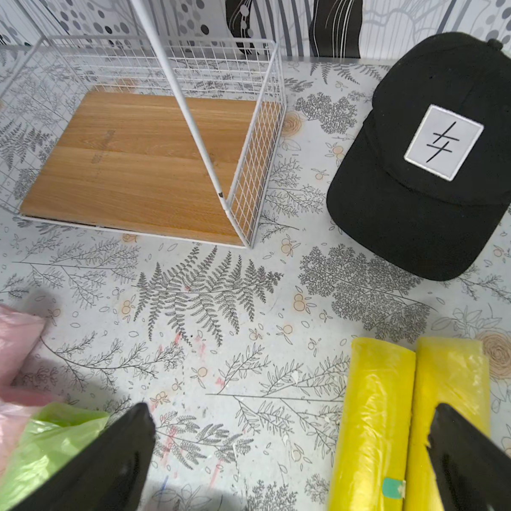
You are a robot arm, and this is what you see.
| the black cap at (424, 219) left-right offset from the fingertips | Right: 5.0 in. |
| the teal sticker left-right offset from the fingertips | Right: 2.6 in. |
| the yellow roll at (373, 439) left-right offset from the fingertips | Right: 2.2 in. |
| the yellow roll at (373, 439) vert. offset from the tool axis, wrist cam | Down: 4.3 in. |
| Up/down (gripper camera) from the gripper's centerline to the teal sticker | Down. |
